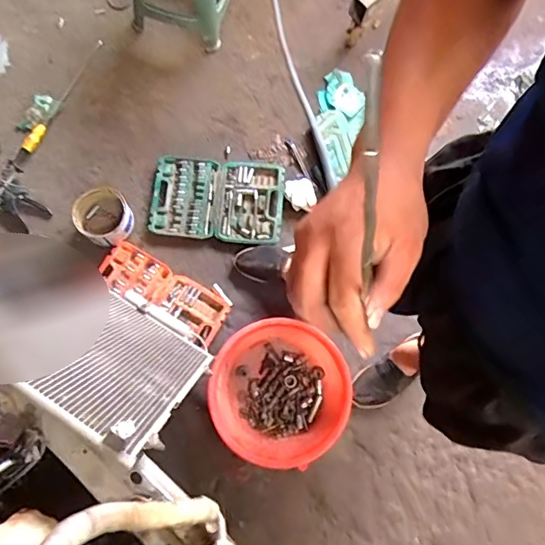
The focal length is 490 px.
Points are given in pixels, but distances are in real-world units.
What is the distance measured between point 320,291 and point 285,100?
1.413 metres

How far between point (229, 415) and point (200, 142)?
83.0cm

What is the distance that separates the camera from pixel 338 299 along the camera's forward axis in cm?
34.3

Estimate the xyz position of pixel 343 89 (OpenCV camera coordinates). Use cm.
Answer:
(23.4, -60.3, 161.8)

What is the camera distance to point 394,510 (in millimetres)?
1376

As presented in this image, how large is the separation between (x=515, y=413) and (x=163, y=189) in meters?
1.159

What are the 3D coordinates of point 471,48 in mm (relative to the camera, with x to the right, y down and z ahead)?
(167, -189, 418)

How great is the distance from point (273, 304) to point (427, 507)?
2.217ft

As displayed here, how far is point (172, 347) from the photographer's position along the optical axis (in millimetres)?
1248

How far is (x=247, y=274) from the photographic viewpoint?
1451 mm

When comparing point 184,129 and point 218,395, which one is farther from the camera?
point 184,129

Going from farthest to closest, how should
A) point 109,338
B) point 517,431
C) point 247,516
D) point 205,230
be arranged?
point 205,230 > point 247,516 > point 109,338 > point 517,431

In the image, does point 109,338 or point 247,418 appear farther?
point 247,418

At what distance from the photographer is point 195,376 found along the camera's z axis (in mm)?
1165

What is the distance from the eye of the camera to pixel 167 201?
4.838ft

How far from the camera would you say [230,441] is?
131.8 centimetres

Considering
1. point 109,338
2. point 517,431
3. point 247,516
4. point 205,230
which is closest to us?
point 517,431

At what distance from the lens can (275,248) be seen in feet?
4.826

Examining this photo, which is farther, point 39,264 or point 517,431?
point 39,264

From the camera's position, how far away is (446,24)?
407 mm

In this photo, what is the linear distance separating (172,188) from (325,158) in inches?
19.45

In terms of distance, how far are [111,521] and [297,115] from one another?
4.402 ft

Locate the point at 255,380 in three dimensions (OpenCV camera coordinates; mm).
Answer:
(-50, 303, 1410)
